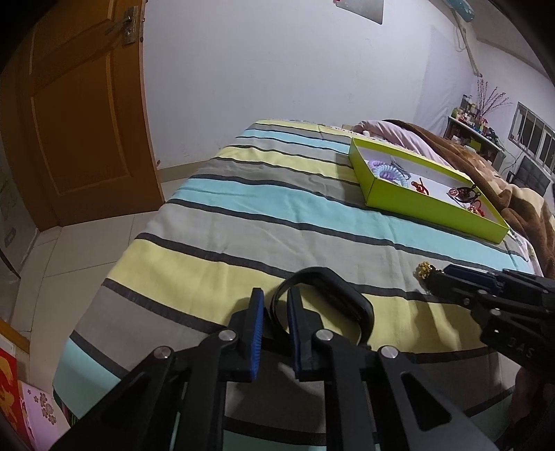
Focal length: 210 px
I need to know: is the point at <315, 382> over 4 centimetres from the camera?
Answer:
yes
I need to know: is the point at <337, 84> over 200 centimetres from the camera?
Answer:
no
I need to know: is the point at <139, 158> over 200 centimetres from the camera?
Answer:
no
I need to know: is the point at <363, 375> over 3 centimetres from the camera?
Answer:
yes
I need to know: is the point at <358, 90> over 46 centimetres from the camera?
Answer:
yes
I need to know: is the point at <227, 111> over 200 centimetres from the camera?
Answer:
no
